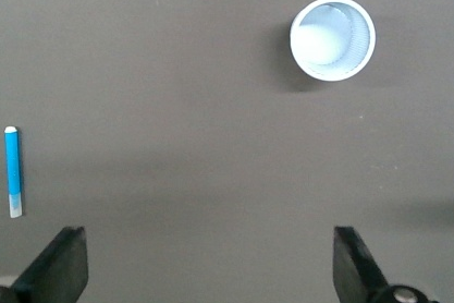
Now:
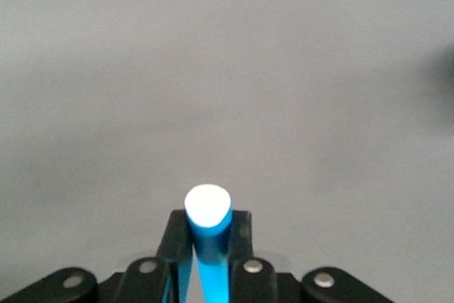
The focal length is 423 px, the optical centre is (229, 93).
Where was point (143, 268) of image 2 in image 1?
on the gripper
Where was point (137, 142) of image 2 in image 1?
[62, 58]
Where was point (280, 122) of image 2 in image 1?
[156, 62]
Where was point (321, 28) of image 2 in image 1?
[189, 1]
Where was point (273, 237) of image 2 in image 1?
[144, 150]
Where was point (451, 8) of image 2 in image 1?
[276, 1]
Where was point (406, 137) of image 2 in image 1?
[244, 90]
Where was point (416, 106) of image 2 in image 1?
[251, 67]
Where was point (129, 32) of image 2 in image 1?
out of view
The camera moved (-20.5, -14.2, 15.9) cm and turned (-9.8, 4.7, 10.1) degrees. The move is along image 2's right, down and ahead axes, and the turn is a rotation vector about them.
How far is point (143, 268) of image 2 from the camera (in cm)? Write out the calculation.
Same point in image 1: it moves with the camera, so can't triangulate
Estimated depth ≈ 11.7 cm
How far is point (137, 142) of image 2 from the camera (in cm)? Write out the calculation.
Same point in image 1: (62, 58)
Lens distortion: small
Without the rotation = (62, 58) rotated by (9.8, -4.7, -10.1) degrees = (6, 16)
Disparity in x = 6 − 137 = -131 px
Pixels from centre = 6 − 229 = -223 px
Depth = (focal length × move right − pixels from centre × move ahead) / disparity = (423 × (-20.5) − (-223) × 15.9) / (-131) = (-8671.5 − (-3545.7)) / (-131) = -5125.8 / (-131) = 39.1 cm
